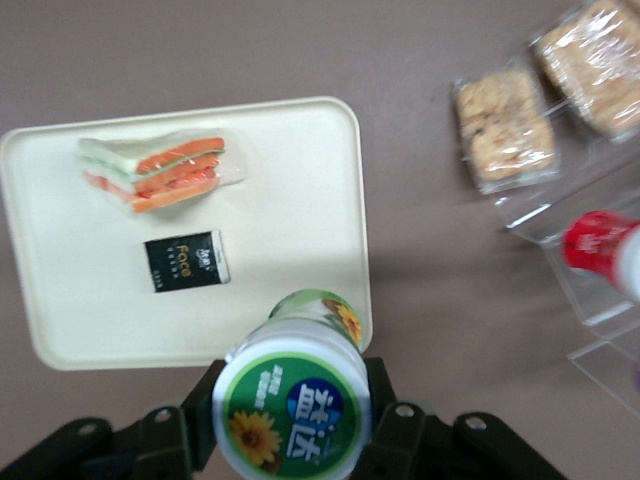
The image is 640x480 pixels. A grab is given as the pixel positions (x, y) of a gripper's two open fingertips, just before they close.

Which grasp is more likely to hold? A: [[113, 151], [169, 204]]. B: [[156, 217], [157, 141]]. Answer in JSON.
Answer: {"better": "B", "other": "slips"}

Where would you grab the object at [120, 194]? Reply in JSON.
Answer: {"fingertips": [[125, 212], [138, 136]]}

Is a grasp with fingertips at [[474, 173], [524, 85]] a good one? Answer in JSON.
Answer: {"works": false, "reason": "too_narrow"}

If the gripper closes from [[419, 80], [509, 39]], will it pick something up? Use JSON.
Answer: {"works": false, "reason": "misses"}

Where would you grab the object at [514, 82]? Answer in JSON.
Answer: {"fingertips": [[449, 138], [547, 118]]}

